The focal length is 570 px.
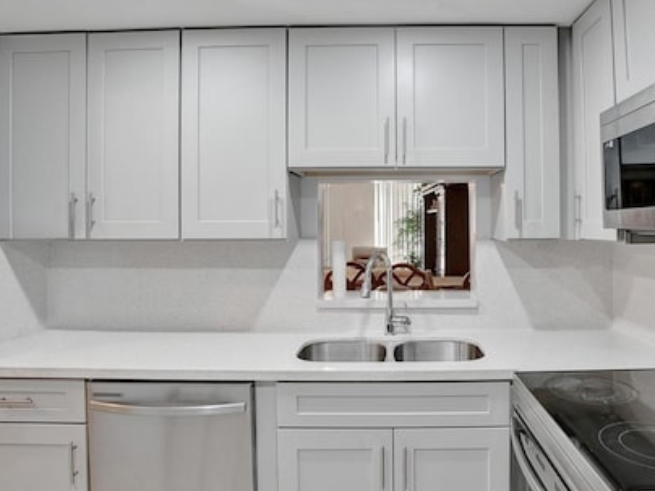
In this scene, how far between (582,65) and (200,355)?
6.03 feet

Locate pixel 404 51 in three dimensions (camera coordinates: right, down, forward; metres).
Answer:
(0.31, -0.78, 2.24)

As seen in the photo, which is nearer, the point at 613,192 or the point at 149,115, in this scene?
the point at 613,192

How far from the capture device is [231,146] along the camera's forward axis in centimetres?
236

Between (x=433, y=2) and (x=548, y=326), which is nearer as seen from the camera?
(x=433, y=2)

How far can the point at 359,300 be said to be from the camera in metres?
2.63

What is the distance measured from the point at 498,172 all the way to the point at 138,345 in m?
1.67

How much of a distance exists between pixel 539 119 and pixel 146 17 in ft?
5.23

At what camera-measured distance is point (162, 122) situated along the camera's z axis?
7.91ft

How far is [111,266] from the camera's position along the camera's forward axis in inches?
110

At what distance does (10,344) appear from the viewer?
2567 millimetres

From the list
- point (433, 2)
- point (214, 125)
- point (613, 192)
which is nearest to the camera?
point (613, 192)

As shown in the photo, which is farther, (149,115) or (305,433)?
(149,115)

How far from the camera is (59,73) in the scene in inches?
97.8

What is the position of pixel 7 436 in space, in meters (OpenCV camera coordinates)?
(-1.12, 0.68, 2.19)

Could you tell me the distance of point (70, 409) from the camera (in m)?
2.15

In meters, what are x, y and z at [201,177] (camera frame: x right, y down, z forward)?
(-0.50, -0.28, 2.38)

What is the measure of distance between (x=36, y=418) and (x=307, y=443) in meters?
0.97

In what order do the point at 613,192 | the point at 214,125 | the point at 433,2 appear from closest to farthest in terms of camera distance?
the point at 613,192, the point at 433,2, the point at 214,125

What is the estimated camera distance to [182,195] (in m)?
2.40

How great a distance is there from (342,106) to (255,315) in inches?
41.3

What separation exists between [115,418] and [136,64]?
1.39 metres

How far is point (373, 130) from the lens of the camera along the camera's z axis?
89.2 inches
